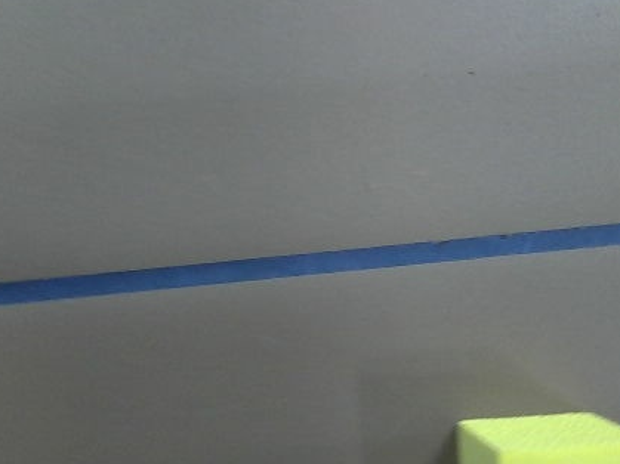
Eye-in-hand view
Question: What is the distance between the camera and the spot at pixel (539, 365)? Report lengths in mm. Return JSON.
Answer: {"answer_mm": 311}

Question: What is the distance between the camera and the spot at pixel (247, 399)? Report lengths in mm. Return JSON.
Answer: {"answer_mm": 306}

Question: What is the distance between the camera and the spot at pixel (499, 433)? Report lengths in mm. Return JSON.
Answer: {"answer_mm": 278}

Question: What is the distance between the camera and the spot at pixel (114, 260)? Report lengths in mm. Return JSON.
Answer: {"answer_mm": 311}

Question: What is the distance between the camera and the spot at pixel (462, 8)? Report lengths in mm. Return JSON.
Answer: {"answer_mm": 328}

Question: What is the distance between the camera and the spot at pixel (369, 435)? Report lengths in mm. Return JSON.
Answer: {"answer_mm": 306}

